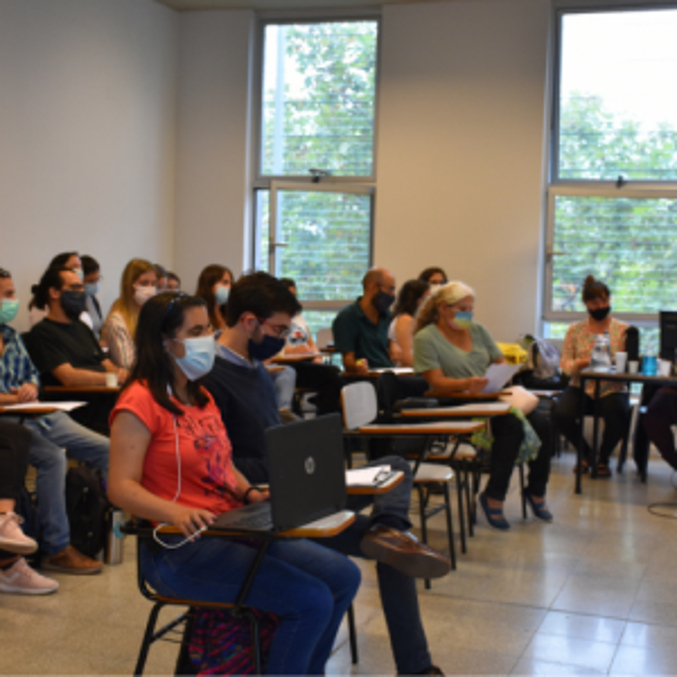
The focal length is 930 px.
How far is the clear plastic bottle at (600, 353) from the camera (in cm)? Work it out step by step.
Edges: (599, 333), (601, 368)
Actual size ≈ 23.6 cm
Apparent size = √((601 − 599)² + (368 − 333)²) = 35 px
Depth = focal length × actual size ÷ apparent size = 930 × 23.6 ÷ 35 = 627.1 cm
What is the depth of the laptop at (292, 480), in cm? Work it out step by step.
Edges: (212, 527), (340, 415)
Actual size ≈ 41.8 cm
Apparent size = √((340 − 212)² + (527 − 415)²) = 170 px
Depth = focal length × actual size ÷ apparent size = 930 × 41.8 ÷ 170 = 228.7 cm
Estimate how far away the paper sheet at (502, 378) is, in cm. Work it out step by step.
Edges: (482, 392), (521, 364)
Actual size ≈ 24.9 cm
Apparent size = √((521 − 482)² + (392 − 364)²) = 48 px
Depth = focal length × actual size ÷ apparent size = 930 × 24.9 ÷ 48 = 482.4 cm
